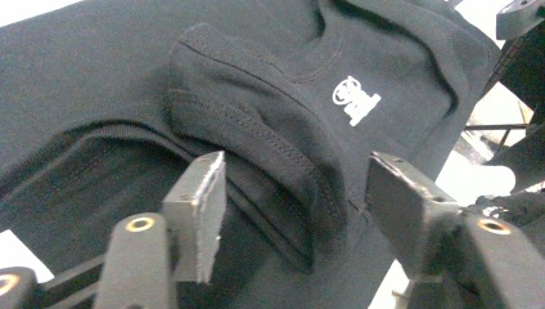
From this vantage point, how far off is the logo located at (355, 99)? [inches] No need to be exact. 6 inches.
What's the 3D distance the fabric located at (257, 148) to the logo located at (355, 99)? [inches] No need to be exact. 3 inches.
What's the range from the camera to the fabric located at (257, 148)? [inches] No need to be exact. 5 inches.
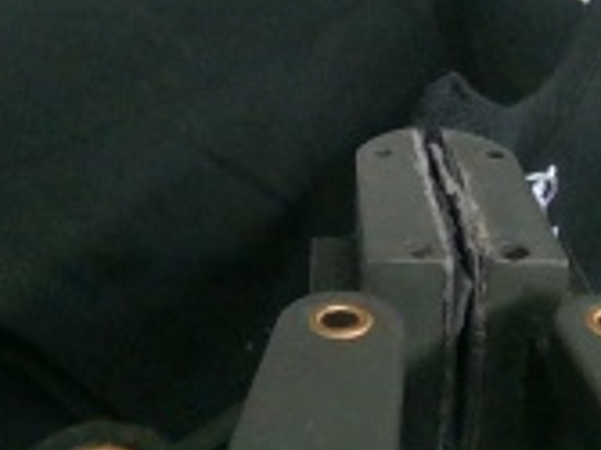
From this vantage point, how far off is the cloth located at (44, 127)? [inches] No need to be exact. 9 inches.
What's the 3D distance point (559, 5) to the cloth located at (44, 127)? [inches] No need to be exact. 9 inches.
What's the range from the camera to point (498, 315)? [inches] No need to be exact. 3 inches.
